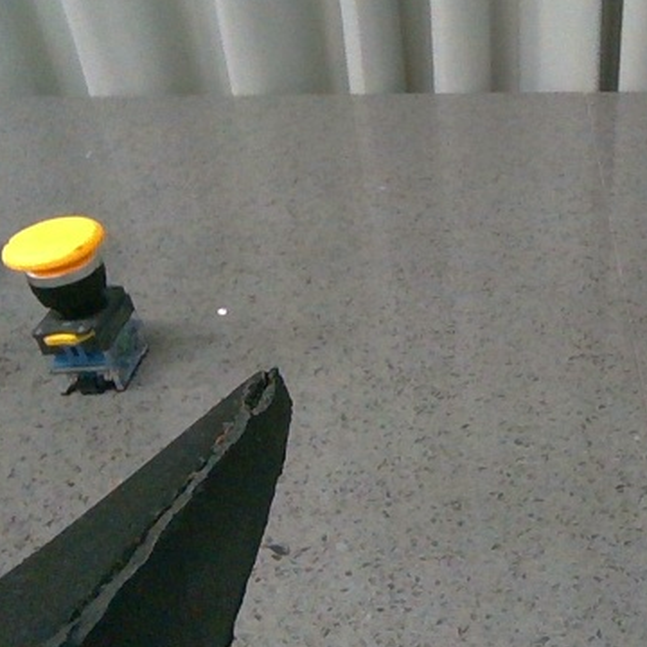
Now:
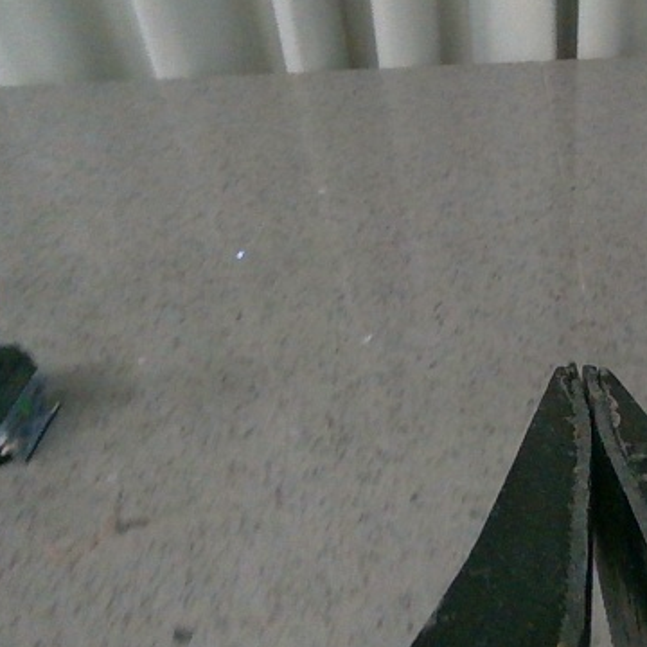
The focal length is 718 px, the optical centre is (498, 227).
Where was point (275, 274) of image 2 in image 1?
[341, 250]
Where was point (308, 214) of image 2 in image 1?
[370, 205]
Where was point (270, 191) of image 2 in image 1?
[336, 185]
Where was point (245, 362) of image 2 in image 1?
[314, 316]
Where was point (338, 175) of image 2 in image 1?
[397, 175]
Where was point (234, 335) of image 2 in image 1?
[304, 295]
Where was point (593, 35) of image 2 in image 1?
[634, 69]
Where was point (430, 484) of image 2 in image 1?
[479, 417]
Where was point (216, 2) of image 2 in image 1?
[291, 28]
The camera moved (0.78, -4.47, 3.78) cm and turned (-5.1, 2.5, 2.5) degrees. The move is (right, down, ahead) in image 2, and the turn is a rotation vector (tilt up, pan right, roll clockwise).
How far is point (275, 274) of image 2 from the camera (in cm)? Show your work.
Same point in image 1: (341, 250)
Lens distortion: small
With the camera's turn undone = (341, 250) rotated by (5.1, -2.5, -2.5) degrees = (307, 194)
Shift in y = 194 − 274 = -80 px
Pixels from centre = 194 − 227 = -33 px
Depth = (focal length × move down − pixels from centre × move ahead) ÷ shift = (718 × (-4.47) − (-33) × 3.78) ÷ (-80) = (-3209.46 − (-124.74)) ÷ (-80) = -3084.72 ÷ (-80) = 38.6 cm
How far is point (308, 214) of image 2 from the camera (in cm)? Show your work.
Same point in image 1: (370, 205)
Lens distortion: small
With the camera's turn undone = (370, 205) rotated by (5.1, -2.5, -2.5) degrees = (334, 147)
Shift in y = 147 − 214 = -67 px
Pixels from centre = 147 − 227 = -80 px
Depth = (focal length × move down − pixels from centre × move ahead) ÷ shift = (718 × (-4.47) − (-80) × 3.78) ÷ (-67) = (-3209.46 − (-302.4)) ÷ (-67) = -2907.06 ÷ (-67) = 43.4 cm
